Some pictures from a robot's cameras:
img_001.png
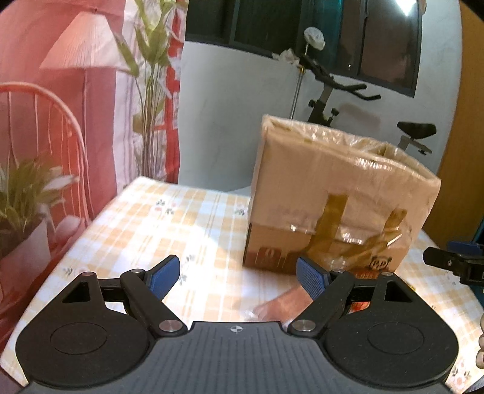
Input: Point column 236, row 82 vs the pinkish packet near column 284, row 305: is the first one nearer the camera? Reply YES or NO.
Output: NO.
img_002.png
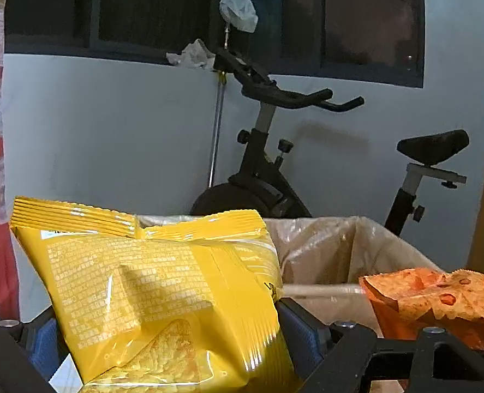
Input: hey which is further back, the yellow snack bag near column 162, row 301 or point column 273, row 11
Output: point column 273, row 11
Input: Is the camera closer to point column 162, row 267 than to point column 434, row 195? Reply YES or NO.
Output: YES.
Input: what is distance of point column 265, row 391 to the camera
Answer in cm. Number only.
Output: 11.4
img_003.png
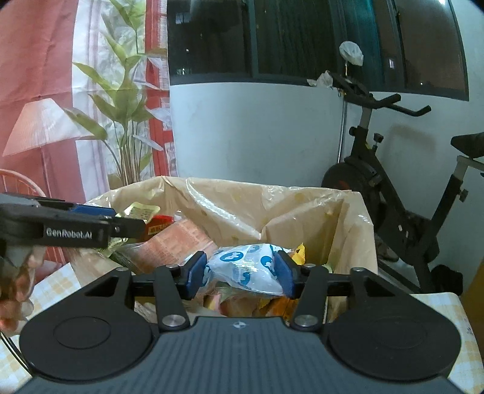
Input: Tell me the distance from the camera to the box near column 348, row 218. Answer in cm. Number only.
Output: 18.7
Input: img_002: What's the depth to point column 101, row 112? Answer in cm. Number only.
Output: 130.4
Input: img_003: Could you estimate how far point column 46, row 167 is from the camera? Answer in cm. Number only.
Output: 40.9
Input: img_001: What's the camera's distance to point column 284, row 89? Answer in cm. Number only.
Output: 151.7
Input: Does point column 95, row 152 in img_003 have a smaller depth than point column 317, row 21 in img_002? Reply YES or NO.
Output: YES.
